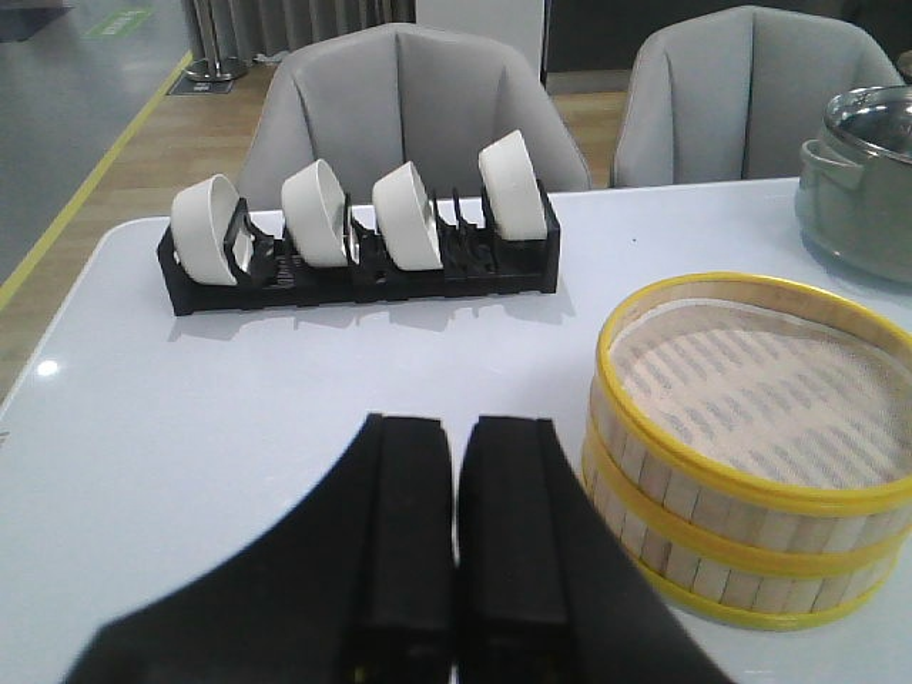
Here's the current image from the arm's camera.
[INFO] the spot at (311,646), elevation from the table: 36.6 centimetres
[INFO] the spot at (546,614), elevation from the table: 35.9 centimetres
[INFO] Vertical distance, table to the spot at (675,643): 36.0 centimetres
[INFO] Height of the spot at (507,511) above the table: 35.4 centimetres
